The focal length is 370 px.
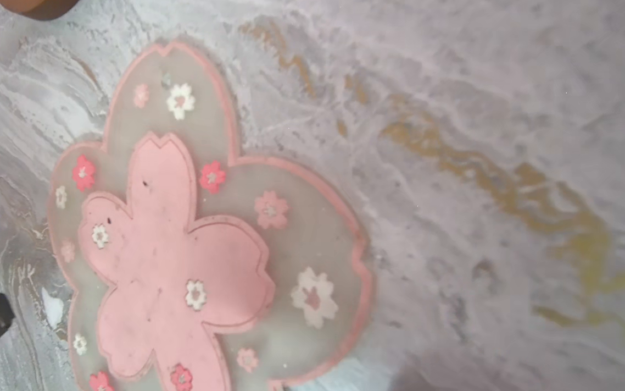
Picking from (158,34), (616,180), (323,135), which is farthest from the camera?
(158,34)

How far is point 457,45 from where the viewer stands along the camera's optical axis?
90 millimetres

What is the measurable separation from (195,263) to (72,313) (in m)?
0.09

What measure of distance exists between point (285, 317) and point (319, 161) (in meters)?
0.04

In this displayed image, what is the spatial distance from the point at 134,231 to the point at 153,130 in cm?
3.8

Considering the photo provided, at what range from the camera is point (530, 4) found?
0.278 ft

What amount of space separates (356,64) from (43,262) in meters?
0.18

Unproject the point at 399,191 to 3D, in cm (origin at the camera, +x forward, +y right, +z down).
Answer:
(9.6, 2.0, -0.1)

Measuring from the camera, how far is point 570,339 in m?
0.08

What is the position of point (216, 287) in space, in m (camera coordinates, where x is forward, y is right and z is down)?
(0.121, -0.033, 0.029)

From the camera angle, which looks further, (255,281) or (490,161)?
(255,281)

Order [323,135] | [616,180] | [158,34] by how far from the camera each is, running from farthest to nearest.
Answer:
1. [158,34]
2. [323,135]
3. [616,180]

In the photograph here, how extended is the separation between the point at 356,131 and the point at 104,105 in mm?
108

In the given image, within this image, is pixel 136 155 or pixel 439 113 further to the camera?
pixel 136 155

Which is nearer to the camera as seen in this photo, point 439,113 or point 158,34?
point 439,113

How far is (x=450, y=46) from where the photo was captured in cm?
9.1

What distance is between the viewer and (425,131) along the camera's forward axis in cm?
9.3

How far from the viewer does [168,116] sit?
0.417ft

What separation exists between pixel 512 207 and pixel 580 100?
0.02 m

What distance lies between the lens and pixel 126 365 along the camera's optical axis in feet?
0.47

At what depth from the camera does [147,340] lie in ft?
0.45

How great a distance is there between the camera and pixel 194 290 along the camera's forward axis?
125 mm

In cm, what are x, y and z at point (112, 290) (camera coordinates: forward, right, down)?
(14.6, -8.5, 3.8)
